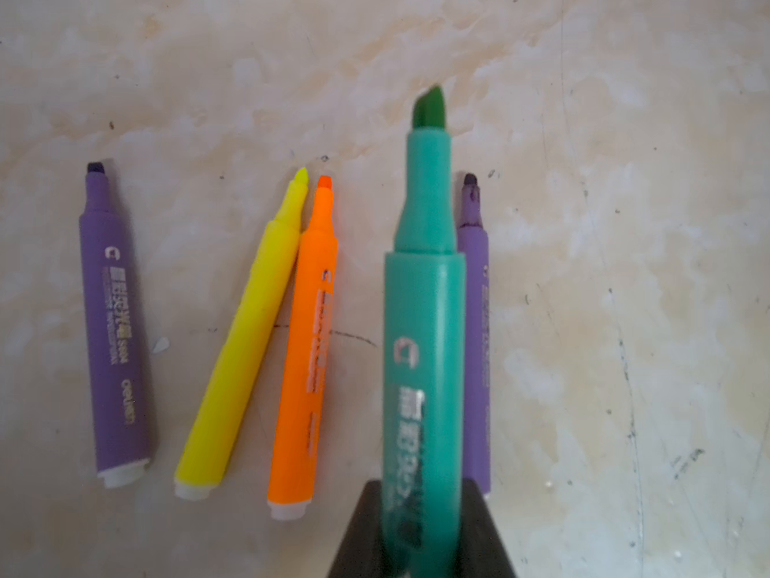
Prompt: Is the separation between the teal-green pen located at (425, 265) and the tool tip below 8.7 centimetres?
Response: yes

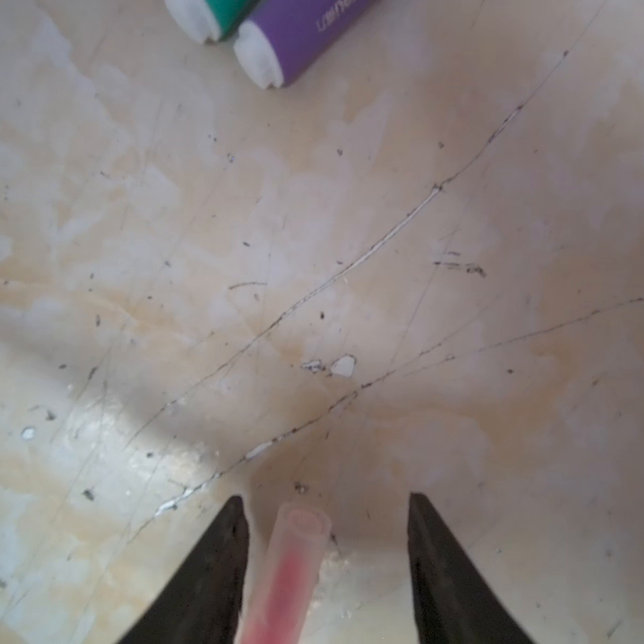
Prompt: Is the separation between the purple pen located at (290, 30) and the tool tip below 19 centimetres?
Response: yes

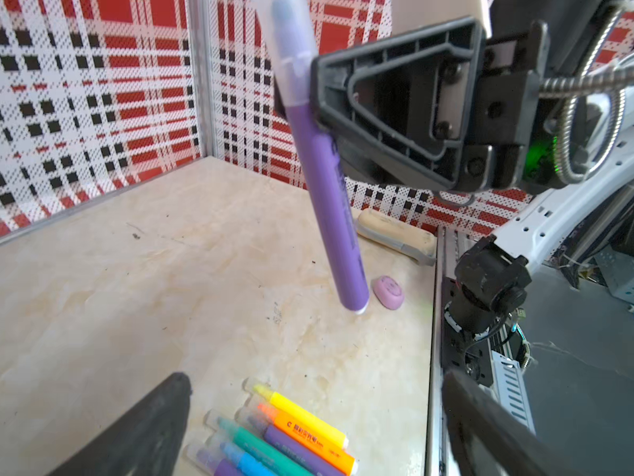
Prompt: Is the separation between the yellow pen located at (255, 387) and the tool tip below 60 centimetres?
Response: yes

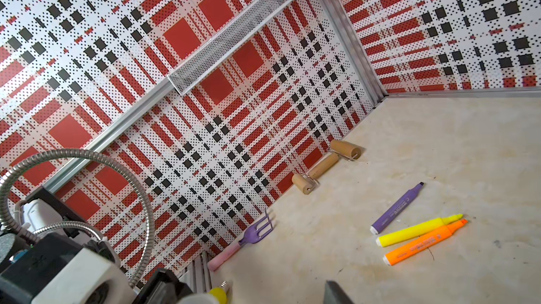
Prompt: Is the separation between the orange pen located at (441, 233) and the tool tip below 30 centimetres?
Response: no

